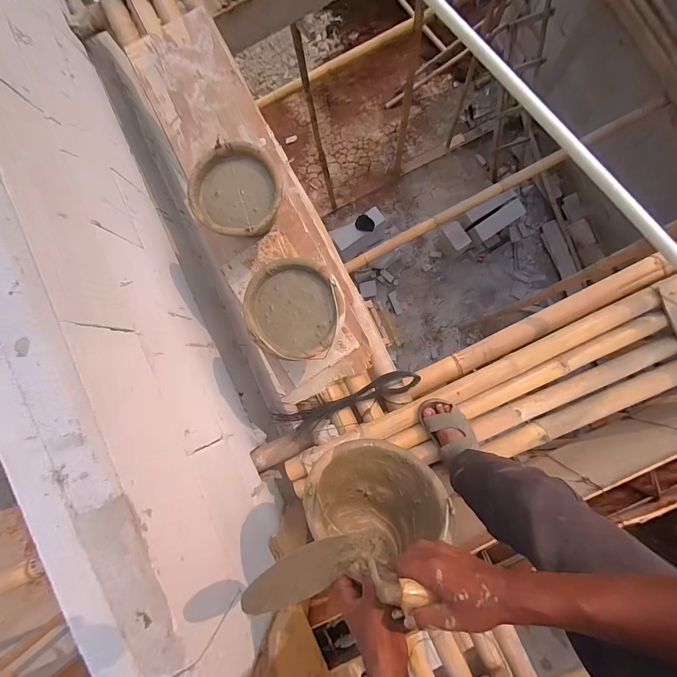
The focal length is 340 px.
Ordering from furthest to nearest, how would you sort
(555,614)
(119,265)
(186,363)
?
(186,363) → (119,265) → (555,614)

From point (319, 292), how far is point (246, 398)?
598mm

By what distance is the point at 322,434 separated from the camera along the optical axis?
1007 mm

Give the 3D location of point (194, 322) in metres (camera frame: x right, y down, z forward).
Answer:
(-0.467, -0.053, 1.114)

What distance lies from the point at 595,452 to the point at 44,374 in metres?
1.329

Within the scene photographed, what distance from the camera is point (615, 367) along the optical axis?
944mm

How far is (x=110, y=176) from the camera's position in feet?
3.309

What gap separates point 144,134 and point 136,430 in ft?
4.769

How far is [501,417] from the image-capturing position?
3.057 feet

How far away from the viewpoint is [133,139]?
1.373m

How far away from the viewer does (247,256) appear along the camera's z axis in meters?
1.042

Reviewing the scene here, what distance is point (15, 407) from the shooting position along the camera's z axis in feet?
1.756

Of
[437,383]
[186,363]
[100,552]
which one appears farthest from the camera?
[437,383]

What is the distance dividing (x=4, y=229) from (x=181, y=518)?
1.910 feet

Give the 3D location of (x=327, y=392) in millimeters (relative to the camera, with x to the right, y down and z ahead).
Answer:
(-32, 160, 1016)

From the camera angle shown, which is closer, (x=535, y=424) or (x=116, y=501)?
(x=116, y=501)

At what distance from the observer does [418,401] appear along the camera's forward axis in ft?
3.145

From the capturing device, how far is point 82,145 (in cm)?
92.1

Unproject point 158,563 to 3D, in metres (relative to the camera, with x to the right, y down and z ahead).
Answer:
(-0.288, 0.361, 0.549)

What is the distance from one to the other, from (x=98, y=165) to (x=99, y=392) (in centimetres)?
72.9

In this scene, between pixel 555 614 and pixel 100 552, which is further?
pixel 100 552

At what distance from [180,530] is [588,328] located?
42.85 inches
